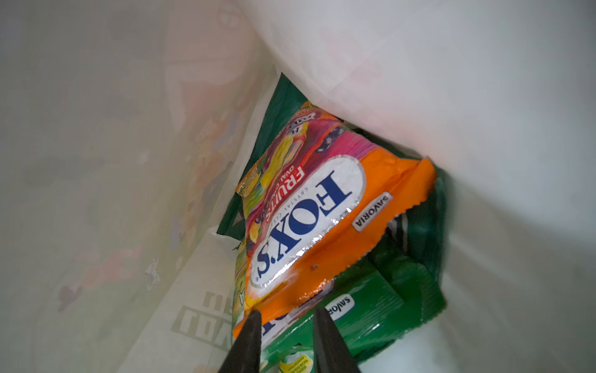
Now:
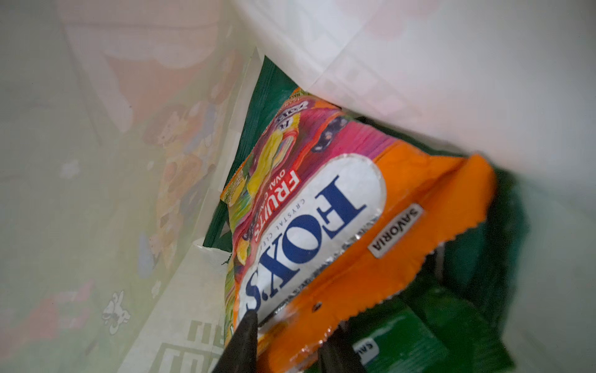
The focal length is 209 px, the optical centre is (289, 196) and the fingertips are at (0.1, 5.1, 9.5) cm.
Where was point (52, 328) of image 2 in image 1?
[114, 274]
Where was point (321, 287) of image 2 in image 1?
[317, 253]
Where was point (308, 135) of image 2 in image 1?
[313, 140]
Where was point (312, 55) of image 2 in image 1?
[318, 83]
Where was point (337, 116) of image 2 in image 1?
[337, 126]
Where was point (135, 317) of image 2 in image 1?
[163, 282]
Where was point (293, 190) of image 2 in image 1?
[299, 181]
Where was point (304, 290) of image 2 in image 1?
[304, 255]
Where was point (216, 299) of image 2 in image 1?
[226, 277]
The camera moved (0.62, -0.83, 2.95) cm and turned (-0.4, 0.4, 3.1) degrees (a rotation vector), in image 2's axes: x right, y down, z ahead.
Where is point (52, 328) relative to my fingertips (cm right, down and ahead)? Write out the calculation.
In image 1: (114, 274)
Lens distortion: small
Without the rotation = (114, 274) rotated by (0.4, -0.4, -3.1) degrees = (116, 282)
Parallax in x = 116 - 52 = 64 px
Pixels from centre = 116 - 289 = -173 px
Depth = (focal length × move right - pixels from centre × move ahead) / parallax = (209 × 0.62 - (-173) × 2.95) / 64 = (129.58 - (-510.35)) / 64 = 639.93 / 64 = 10.0 cm
Right of the camera ≈ -11.4 cm
Down from the camera ≈ 5.8 cm
From the fingertips = (right, down, depth) - fingertips = (-11.4, 5.8, 10.0) - (0.1, 5.1, 9.5) = (-11.5, 0.7, 0.5) cm
Between the fingers? no
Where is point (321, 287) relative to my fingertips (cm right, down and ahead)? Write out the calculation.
In image 1: (317, 253)
Lens distortion: small
Without the rotation = (317, 253) rotated by (0.4, -0.4, -3.1) degrees = (318, 250)
Parallax in y = 250 - 287 = -37 px
Pixels from centre = 250 - 196 = 54 px
Depth = (focal length × move down - pixels from centre × move ahead) / parallax = (209 × (-0.83) - 54 × 2.95) / (-37) = (-173.47 - 159.3) / (-37) = -332.77 / (-37) = 9.0 cm
Right of the camera ≈ 1.4 cm
Down from the camera ≈ 3.6 cm
From the fingertips = (right, down, depth) - fingertips = (1.4, 3.6, 9.0) - (0.1, 5.1, 9.5) = (1.3, -1.5, -0.5) cm
Between the fingers? maybe
